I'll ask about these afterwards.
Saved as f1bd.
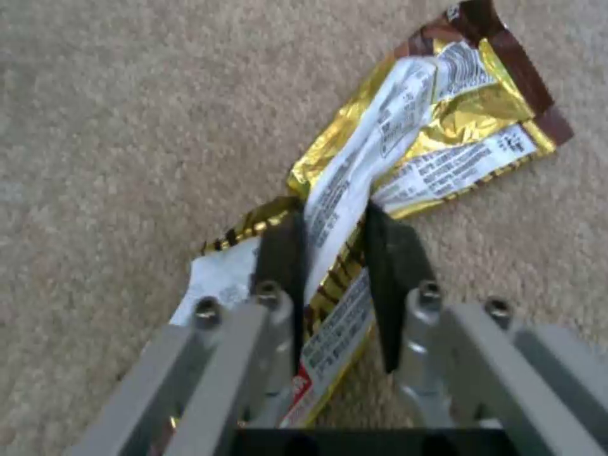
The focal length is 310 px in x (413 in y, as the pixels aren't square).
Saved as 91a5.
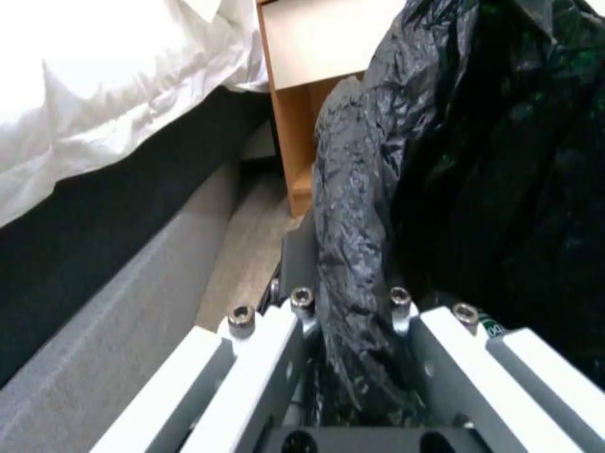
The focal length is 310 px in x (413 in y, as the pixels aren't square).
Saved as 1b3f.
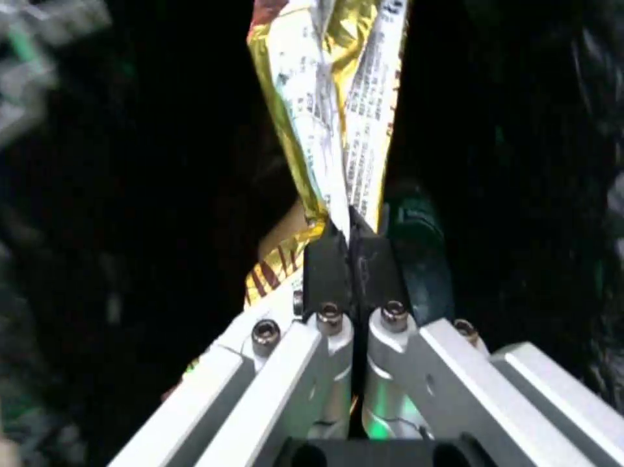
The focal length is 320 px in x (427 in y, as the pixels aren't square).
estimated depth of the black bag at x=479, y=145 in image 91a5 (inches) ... 7
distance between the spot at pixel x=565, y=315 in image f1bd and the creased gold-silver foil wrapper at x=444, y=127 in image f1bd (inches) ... 3
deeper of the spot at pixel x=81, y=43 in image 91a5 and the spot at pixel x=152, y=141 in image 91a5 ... spot at pixel x=152, y=141 in image 91a5
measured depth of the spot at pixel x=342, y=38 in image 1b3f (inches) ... 6
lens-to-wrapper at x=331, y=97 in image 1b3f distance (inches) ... 5
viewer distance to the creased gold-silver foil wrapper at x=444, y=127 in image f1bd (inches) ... 5
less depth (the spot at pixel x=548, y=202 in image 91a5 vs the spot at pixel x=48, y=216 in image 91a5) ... spot at pixel x=548, y=202 in image 91a5
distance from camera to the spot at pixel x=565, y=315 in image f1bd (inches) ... 5
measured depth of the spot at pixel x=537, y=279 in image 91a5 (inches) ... 8
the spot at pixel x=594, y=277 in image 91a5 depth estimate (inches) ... 7
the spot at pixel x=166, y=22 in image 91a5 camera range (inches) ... 18
